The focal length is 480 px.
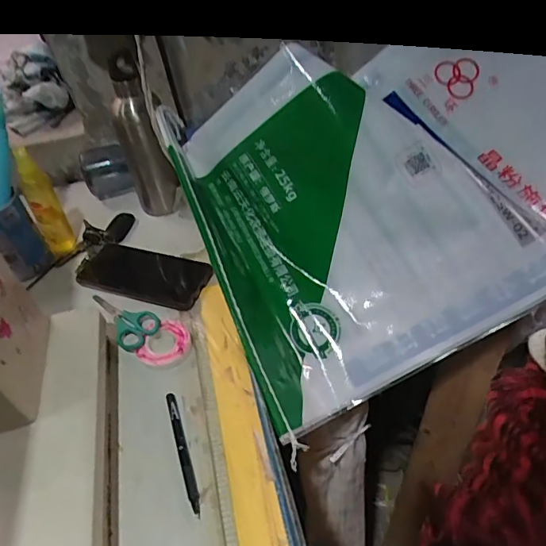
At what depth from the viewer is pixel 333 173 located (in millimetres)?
751

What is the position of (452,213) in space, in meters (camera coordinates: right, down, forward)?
(0.216, -0.071, 0.574)

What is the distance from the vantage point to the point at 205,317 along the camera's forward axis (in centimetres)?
57.4

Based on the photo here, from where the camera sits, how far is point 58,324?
51.2 cm

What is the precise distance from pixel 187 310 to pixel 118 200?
0.291 m

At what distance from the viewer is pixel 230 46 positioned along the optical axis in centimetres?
71.1

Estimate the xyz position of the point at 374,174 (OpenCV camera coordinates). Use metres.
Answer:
(0.126, -0.122, 0.591)

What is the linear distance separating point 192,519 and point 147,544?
0.133 ft

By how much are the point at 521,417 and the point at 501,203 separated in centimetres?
38.4

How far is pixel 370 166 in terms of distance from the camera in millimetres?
574

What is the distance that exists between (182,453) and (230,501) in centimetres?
6.4

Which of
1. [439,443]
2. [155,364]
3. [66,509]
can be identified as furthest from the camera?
[439,443]

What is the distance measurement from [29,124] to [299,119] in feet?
1.485

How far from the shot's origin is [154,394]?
1.649 ft

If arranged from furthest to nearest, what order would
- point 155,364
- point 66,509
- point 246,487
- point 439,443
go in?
point 439,443 > point 155,364 > point 246,487 > point 66,509

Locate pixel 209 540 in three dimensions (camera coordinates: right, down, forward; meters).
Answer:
(-0.053, 0.223, 0.398)

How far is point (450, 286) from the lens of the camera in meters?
0.588

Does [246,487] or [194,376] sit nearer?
[246,487]

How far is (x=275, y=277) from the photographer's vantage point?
0.649 m

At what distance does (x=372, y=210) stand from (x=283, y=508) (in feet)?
1.202

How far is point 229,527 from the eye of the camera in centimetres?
40.7

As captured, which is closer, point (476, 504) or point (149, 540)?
point (476, 504)

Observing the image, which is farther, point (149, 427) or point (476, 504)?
point (149, 427)
